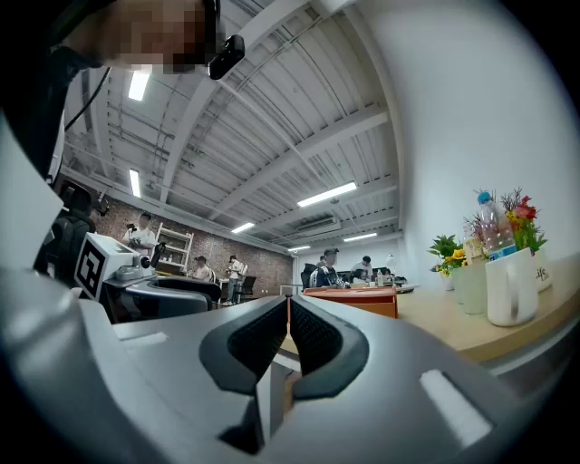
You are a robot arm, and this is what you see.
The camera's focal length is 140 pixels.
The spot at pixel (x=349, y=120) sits 60.4 inches from the camera.
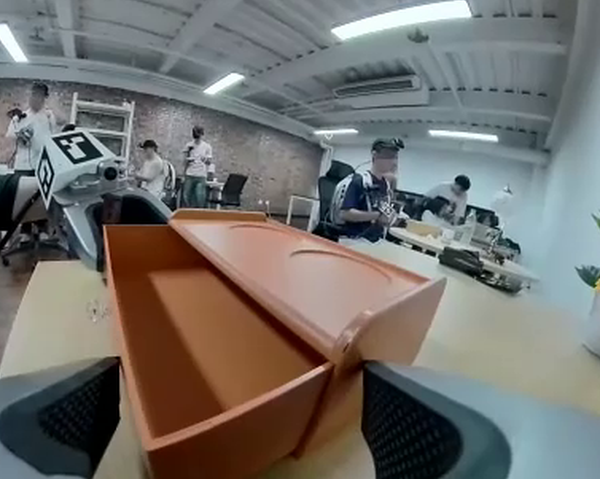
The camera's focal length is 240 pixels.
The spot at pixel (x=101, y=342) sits 5.0 inches from the camera.
